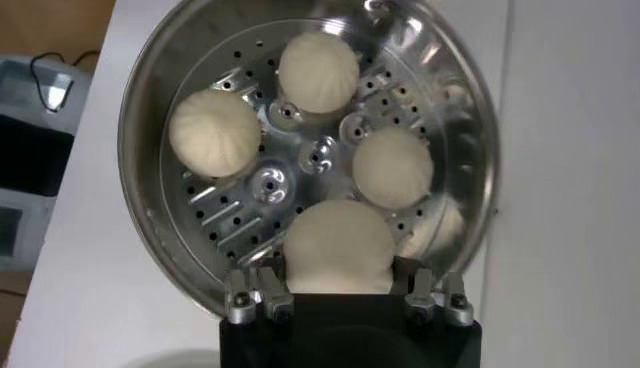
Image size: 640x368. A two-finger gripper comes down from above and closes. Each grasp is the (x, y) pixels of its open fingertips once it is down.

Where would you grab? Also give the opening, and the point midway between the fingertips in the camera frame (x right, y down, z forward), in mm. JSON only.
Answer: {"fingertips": [[368, 127], [408, 213]], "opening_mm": 90, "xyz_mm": [62, -14, 312]}

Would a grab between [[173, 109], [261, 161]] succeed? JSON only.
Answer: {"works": false, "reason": "blocked"}

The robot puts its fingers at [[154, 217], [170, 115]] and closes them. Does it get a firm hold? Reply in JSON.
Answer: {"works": false, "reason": "slips"}

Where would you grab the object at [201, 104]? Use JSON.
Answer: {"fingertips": [[209, 185], [225, 88]]}

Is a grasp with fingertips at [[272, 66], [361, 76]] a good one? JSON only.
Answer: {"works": true}

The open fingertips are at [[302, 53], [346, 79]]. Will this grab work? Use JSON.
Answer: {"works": false, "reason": "too_narrow"}

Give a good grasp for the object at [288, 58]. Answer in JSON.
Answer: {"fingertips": [[272, 61], [362, 93]]}

